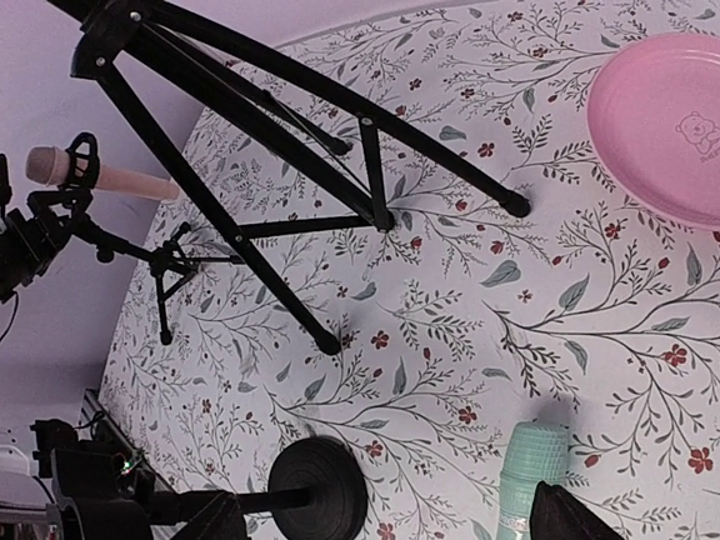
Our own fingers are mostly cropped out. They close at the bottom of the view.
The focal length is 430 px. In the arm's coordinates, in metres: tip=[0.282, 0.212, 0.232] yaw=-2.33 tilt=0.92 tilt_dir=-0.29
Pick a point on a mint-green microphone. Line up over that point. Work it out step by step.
Mint-green microphone: pixel (536, 456)
Going straight down, the gripper lands at: (538, 464)
Offset right in the image ~ -0.001 m
Offset up in the image ~ 0.005 m
Image right, in the arm's axes = (cos(yaw), sin(yaw)) = (cos(-2.33), sin(-2.33)) = (-0.688, -0.725)
Image up, in the arm's axes = (-sin(yaw), cos(yaw)) = (0.725, -0.688)
Move = offset right * image right + offset up * image up = -0.001 * (-0.688, -0.725) + 0.005 * (0.725, -0.688) = (0.004, -0.003) m
Target = tip + move = (0.282, 0.212) + (0.004, -0.003) = (0.286, 0.209) m
Distance to move = sqrt(0.004**2 + (-0.003)**2) = 0.005 m
Lined up already (within 0.02 m)? 0.005 < 0.02, so yes
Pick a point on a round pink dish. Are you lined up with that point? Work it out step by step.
Round pink dish: pixel (686, 105)
Going straight down, the gripper lands at: (538, 464)
Offset right in the image ~ 0.173 m
Offset up in the image ~ 0.258 m
Image right, in the arm's axes = (cos(yaw), sin(yaw)) = (cos(-2.33), sin(-2.33)) = (-0.688, -0.725)
Image up, in the arm's axes = (-sin(yaw), cos(yaw)) = (0.725, -0.688)
Move = offset right * image right + offset up * image up = 0.173 * (-0.688, -0.725) + 0.258 * (0.725, -0.688) = (0.068, -0.303) m
Target = tip + move = (0.282, 0.212) + (0.068, -0.303) = (0.350, -0.091) m
Distance to move = sqrt(0.068**2 + (-0.303)**2) = 0.311 m
Lined up (within 0.02 m)? 0.311 >= 0.02, so no
